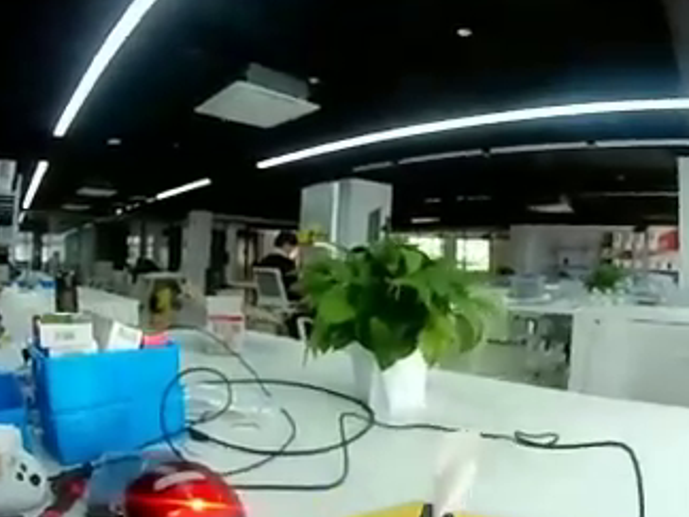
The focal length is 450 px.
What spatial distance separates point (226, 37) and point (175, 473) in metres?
3.618

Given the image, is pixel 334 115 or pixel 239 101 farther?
pixel 334 115

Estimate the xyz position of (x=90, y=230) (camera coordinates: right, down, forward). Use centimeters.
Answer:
(-369.5, -44.5, 572.2)

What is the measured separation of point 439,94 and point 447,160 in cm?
123.0

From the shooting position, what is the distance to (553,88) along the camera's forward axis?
3.422 meters

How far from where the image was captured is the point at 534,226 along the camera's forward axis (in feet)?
15.306

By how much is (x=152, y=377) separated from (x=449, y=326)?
18.87 inches

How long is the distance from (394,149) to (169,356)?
4.553 meters

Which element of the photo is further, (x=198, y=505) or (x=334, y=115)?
(x=334, y=115)

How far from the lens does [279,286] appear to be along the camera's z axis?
4.176 meters

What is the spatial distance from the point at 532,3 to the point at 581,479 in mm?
2910

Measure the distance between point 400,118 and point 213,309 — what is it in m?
3.668

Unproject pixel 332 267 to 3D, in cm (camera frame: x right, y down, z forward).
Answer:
(-2.0, 1.4, 77.7)

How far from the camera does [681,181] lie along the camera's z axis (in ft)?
12.953

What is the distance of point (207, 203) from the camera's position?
18.002ft

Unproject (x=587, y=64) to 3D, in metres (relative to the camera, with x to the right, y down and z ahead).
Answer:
(1.819, -1.592, 2.953)

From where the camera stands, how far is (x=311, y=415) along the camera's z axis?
30.28 inches

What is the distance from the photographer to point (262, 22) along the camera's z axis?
3015 millimetres

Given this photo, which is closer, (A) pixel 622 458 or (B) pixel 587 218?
(A) pixel 622 458

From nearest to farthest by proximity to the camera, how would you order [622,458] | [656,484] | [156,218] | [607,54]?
1. [656,484]
2. [622,458]
3. [607,54]
4. [156,218]

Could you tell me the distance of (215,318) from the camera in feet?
4.235

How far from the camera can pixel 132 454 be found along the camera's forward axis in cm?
51.9

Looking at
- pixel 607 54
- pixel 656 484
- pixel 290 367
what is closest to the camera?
pixel 656 484
